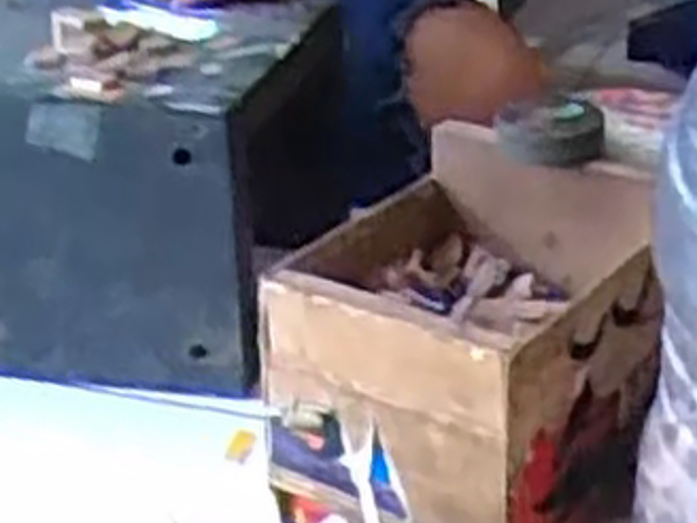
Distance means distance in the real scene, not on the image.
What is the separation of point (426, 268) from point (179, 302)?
189 mm

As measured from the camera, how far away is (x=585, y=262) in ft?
2.853

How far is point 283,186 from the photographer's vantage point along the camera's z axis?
118.5cm

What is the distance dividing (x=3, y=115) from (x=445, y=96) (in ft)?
1.272

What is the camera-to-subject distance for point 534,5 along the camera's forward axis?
1.654 meters

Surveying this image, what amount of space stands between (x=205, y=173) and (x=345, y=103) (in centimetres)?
21.8

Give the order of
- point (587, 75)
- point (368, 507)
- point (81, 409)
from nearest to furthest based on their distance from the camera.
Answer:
point (368, 507), point (81, 409), point (587, 75)

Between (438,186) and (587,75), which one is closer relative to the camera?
(438,186)

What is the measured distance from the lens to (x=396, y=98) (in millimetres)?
1160

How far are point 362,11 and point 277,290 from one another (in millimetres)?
422

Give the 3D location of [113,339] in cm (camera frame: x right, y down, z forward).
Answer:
(-15.2, 5.0, 98.9)

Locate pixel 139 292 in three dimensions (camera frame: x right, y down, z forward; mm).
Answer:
(-134, 20, 976)

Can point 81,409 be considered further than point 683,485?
Yes

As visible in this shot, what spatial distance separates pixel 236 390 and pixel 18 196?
0.186 m

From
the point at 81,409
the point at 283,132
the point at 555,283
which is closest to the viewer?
the point at 555,283

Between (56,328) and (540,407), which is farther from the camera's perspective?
(56,328)

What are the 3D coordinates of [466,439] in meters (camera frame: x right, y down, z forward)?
(0.058, 0.088, 0.745)

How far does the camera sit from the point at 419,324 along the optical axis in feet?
2.416

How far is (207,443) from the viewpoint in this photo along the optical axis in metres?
0.958

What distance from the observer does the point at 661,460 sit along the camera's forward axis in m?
0.722

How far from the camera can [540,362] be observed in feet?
2.416

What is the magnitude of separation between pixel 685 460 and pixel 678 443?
0.035ft

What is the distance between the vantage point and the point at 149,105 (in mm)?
923
